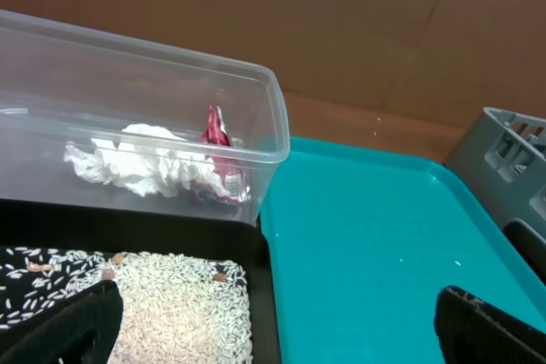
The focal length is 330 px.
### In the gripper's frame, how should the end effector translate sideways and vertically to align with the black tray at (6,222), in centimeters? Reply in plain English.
It's 20 cm left and 6 cm down.

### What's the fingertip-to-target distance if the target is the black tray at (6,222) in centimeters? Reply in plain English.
That's about 24 cm.

